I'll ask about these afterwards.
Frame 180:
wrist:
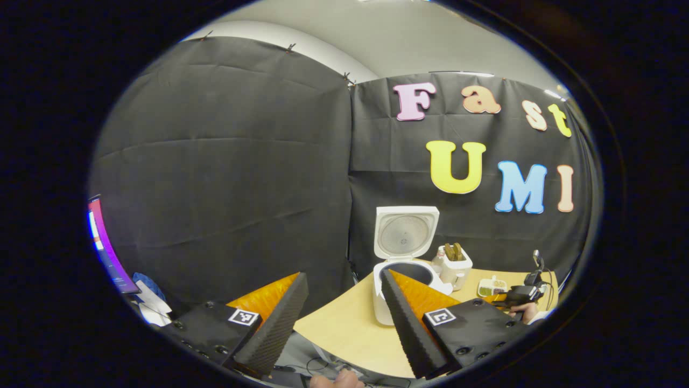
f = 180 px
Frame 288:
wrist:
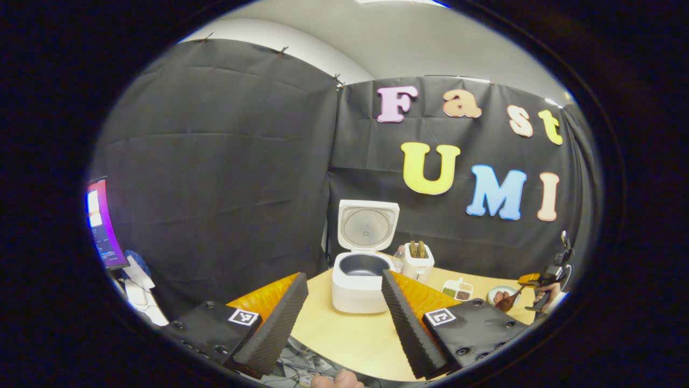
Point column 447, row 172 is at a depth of 85.1 centimetres.
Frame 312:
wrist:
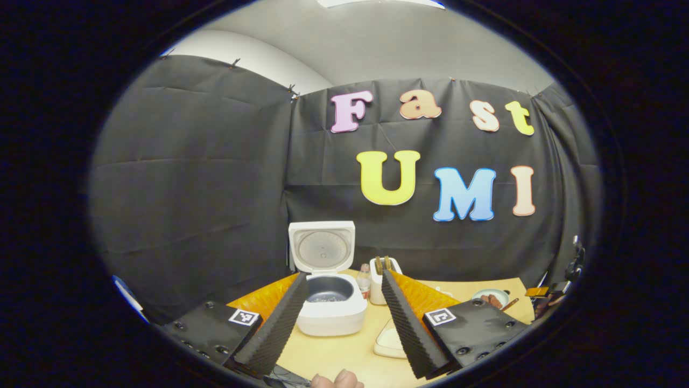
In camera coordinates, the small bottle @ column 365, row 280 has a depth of 66.1 centimetres.
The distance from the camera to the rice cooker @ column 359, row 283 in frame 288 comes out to 51.2 centimetres.
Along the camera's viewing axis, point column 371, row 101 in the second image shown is 112.1 centimetres out.
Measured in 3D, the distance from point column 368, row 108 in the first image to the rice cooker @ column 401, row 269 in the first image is 121.6 centimetres.
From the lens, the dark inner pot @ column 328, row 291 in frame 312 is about 69.0 centimetres away.
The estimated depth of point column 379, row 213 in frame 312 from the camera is 95.9 centimetres.
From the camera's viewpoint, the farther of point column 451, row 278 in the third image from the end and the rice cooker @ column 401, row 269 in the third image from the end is the rice cooker @ column 401, row 269 in the third image from the end.
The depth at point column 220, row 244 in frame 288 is 66.0 centimetres.
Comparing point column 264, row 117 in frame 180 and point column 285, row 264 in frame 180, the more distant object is point column 285, row 264 in frame 180.
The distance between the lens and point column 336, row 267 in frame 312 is 72.0 centimetres.
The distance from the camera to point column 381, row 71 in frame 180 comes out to 243.0 centimetres.
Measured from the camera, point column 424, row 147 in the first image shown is 92.9 centimetres away.
